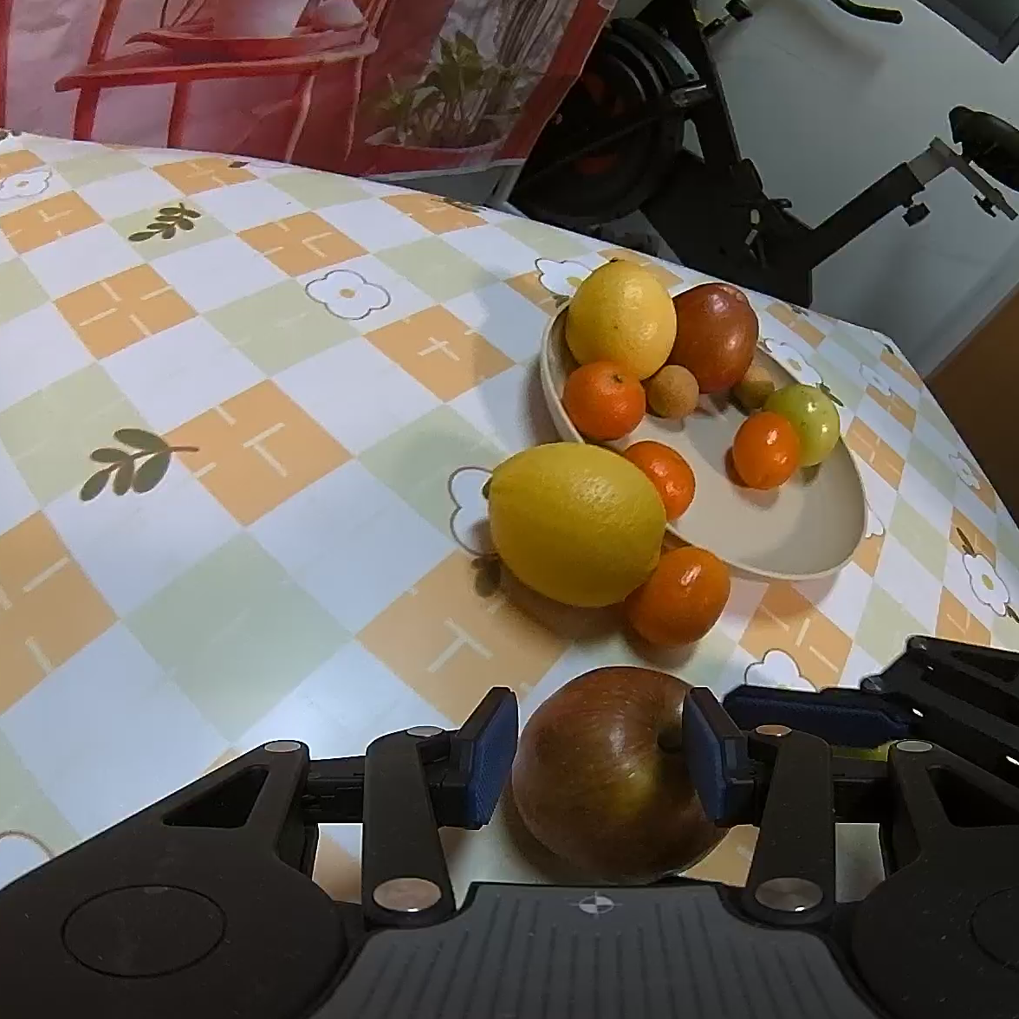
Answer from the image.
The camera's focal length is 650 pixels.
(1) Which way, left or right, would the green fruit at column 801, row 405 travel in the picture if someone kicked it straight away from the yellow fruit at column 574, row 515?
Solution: right
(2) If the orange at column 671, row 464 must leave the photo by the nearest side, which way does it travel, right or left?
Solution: right
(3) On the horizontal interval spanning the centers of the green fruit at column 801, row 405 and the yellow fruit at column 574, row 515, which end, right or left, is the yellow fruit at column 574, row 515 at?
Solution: left
